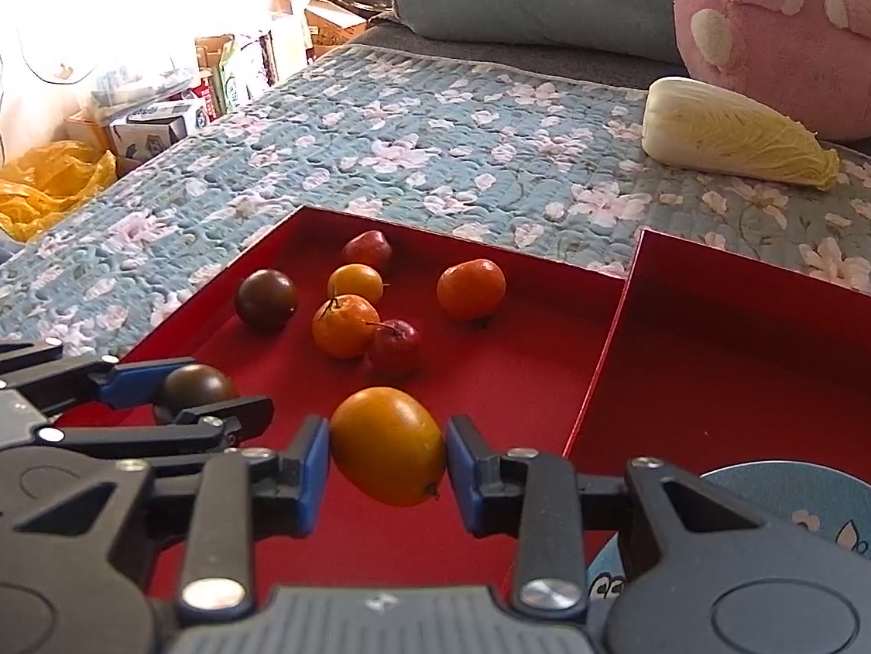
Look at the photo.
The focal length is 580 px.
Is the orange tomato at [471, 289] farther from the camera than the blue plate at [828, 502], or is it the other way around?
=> the orange tomato
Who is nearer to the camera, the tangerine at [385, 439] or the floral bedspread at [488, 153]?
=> the tangerine
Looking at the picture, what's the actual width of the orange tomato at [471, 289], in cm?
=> 4.2 centimeters
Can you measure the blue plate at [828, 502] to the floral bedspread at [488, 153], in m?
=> 0.415 meters
